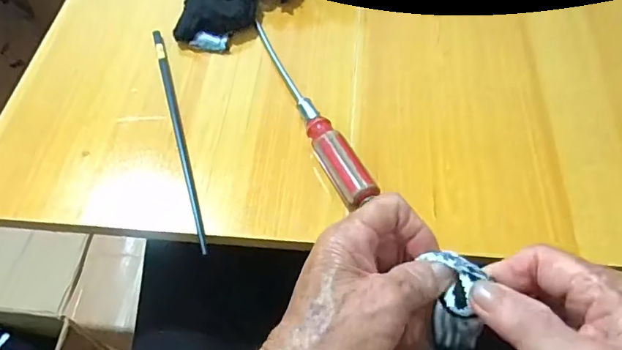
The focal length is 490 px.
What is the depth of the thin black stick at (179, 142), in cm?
40.0
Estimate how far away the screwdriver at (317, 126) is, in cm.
39.6
